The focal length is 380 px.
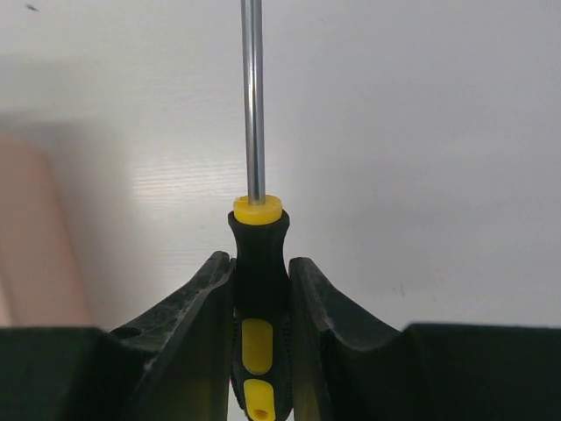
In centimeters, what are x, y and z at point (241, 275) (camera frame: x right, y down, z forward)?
(-1.3, 2.1, 12.1)

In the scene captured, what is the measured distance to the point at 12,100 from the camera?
0.39m

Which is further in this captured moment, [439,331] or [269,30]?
[269,30]

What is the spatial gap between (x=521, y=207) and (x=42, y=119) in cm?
51.6

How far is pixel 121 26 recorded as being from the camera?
382 mm

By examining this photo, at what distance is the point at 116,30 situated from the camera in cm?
38.2

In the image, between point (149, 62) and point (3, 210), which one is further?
point (149, 62)

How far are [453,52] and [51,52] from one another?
416 millimetres

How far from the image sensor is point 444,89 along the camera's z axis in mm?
393

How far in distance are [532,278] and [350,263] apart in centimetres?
19.8

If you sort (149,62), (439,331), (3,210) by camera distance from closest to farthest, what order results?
1. (439,331)
2. (3,210)
3. (149,62)

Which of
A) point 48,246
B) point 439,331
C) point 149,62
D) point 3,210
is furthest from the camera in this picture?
point 149,62

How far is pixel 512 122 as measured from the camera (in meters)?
0.40

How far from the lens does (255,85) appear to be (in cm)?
12.7

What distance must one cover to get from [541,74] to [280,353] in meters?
0.42

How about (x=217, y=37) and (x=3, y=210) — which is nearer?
(x=3, y=210)

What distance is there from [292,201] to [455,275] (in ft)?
0.63

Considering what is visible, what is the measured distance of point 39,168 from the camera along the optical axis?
37.1cm

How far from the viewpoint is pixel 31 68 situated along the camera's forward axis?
0.38m

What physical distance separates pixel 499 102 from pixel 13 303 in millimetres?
485

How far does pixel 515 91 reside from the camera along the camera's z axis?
394 millimetres

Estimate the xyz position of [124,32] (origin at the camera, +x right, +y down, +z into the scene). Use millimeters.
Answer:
(-161, -184, 382)

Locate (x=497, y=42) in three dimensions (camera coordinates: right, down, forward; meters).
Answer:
(0.222, -0.172, 0.389)
